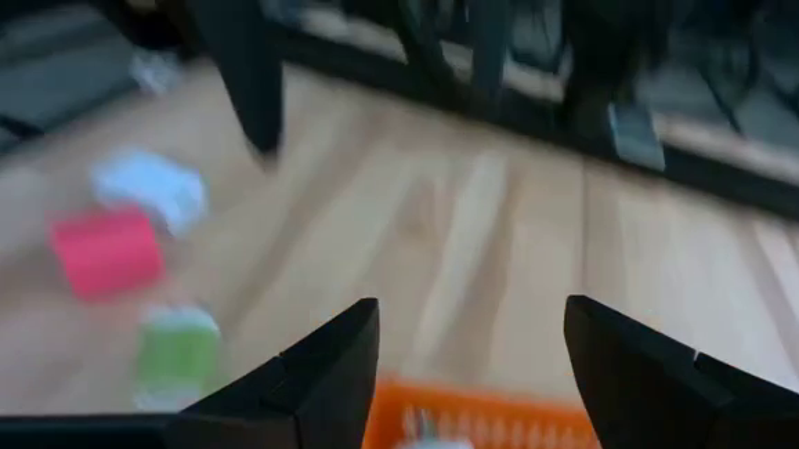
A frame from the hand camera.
Prompt: what is distance of the white block seen at x=140, y=178 to the camera
I need it in metres. A rough figure will do. Number only.
Response: 0.26

Prompt: From the tips of the fingers, how far is it to the red block-shaped adapter seen at x=105, y=243 in metres? A rough figure will do. Number only.
Response: 0.20

Prompt: How much up-down offset separates the orange basket seen at x=532, y=437 from the TCP's approach line in the tool frame in metres? A rough figure will do.
Response: down by 0.08

Prompt: How far do I shift left or right to line up with the white block seen at x=140, y=178 in metres? A rough figure will do.
Response: left by 0.19

Prompt: How far forward must the end effector still travel before its fingertips draw even with the orange basket seen at x=532, y=437 in metres? A rough figure will do. Number only.
Response: 0.04

Prompt: Left or right: where is the orange basket seen at x=532, y=437 relative to the jaws?
Response: right

